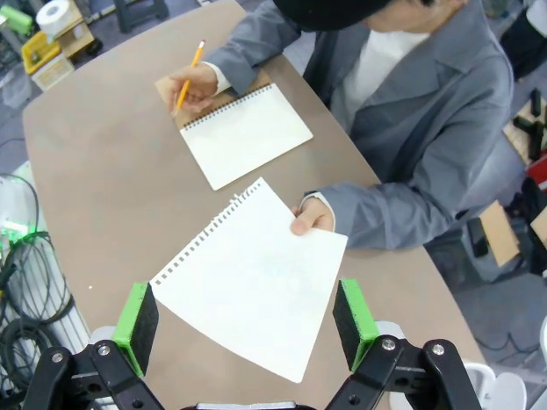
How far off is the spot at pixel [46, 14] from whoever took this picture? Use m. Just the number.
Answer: 1.240
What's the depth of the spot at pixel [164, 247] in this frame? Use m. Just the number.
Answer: 0.515
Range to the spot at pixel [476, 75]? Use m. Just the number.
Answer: 0.364
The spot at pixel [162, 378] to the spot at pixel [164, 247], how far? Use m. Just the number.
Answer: 0.226
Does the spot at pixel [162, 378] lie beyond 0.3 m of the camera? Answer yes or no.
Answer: yes
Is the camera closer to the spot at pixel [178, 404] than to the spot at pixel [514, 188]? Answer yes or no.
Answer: yes
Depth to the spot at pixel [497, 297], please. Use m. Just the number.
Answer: 1.377
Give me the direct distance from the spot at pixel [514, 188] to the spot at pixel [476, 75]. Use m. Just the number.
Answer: 1.704
